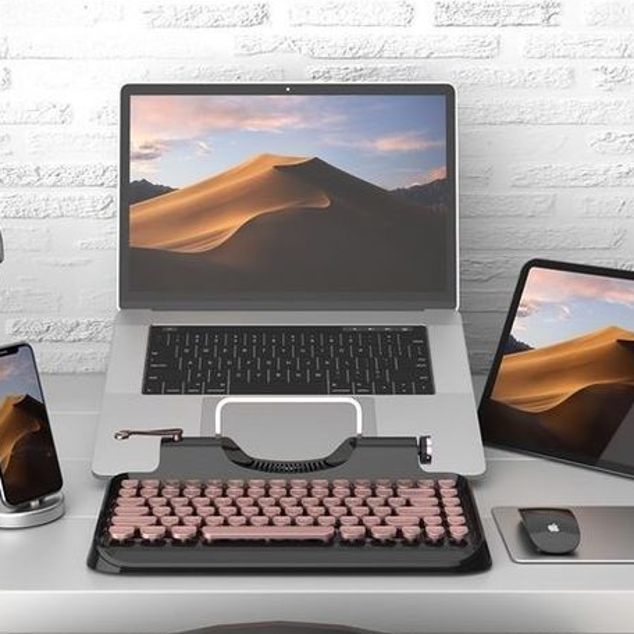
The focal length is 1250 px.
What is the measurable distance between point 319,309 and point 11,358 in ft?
1.63

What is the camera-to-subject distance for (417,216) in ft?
5.45

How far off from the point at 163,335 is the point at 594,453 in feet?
1.79

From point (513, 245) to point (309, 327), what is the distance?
37 centimetres

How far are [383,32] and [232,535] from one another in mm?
841

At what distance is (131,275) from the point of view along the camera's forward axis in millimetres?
1650

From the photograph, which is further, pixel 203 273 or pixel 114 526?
pixel 203 273

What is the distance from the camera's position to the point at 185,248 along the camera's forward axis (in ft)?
5.42

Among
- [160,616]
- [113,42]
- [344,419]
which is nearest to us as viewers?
[160,616]

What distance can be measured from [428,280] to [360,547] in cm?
56

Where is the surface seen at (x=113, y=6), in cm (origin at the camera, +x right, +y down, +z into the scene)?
(-28, -43, 172)

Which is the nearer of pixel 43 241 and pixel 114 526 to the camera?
pixel 114 526

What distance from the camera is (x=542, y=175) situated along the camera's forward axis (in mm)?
1789

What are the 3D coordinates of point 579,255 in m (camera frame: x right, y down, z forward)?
(0.38, -0.09, 1.82)

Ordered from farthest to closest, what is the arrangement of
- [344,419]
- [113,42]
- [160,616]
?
[113,42]
[344,419]
[160,616]

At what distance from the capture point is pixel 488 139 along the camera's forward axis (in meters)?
1.78

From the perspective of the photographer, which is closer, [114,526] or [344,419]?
[114,526]

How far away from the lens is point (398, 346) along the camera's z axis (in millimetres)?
1571

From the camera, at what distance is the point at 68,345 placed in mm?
1828

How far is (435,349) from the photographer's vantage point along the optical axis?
156cm

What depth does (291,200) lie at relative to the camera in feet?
5.43

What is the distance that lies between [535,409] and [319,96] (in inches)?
19.8

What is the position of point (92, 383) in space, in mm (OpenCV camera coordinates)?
(-314, 92, 1746)
